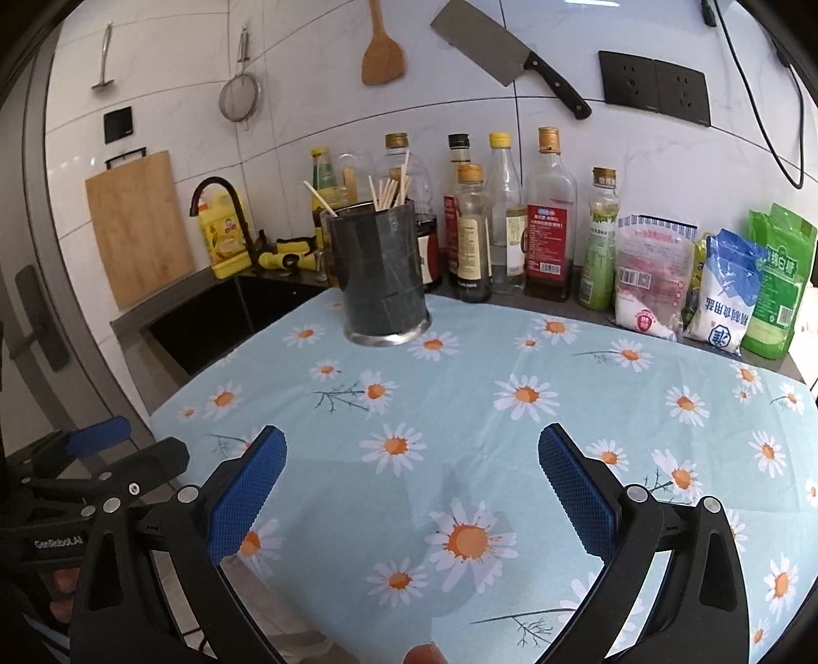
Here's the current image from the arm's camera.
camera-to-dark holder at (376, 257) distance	13 inches.
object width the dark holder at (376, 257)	4 inches.
